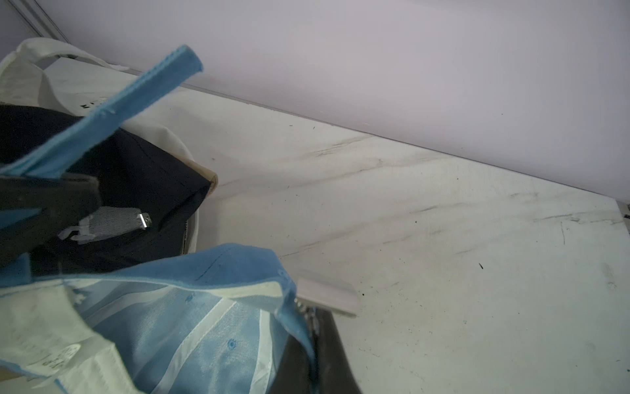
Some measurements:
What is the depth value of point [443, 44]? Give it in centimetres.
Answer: 28.4
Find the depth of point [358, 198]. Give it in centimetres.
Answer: 35.1
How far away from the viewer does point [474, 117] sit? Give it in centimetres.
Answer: 34.8
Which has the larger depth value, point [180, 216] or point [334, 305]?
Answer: point [180, 216]
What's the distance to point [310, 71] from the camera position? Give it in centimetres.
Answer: 37.1
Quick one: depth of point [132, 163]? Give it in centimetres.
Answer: 24.9
